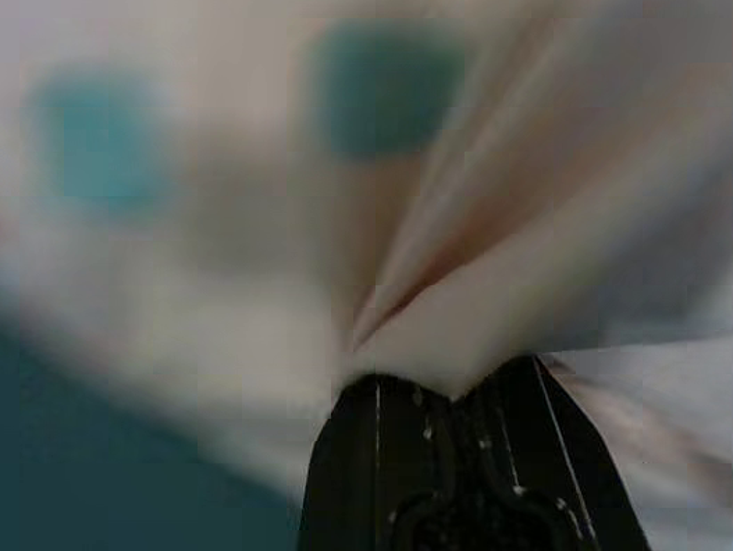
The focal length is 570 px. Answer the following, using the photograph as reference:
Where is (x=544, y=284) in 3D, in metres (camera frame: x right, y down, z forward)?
(0.023, 0.001, 0.072)

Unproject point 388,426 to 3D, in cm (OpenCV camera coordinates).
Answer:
(0.3, 1.8, 6.7)

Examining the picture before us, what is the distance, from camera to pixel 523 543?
0.193 ft

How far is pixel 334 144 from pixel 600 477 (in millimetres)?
57

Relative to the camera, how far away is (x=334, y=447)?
2.65 inches

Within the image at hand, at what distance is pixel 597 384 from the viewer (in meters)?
0.090

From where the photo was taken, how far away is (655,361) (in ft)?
0.288

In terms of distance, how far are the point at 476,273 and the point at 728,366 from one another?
0.047 meters

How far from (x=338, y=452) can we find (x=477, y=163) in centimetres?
3.9

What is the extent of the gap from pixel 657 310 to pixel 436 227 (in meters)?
0.036

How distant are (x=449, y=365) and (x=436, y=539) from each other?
20mm

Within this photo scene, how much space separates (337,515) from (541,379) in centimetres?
2.9

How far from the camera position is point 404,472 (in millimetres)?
62

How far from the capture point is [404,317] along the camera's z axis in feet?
0.241

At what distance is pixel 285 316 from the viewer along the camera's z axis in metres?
0.098

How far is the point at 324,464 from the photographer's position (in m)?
0.066

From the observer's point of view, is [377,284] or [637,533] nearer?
[637,533]

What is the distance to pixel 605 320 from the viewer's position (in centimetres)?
8.1

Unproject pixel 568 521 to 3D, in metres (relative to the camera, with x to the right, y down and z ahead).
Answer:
(0.020, 0.025, 0.057)

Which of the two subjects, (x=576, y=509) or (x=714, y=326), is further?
(x=714, y=326)
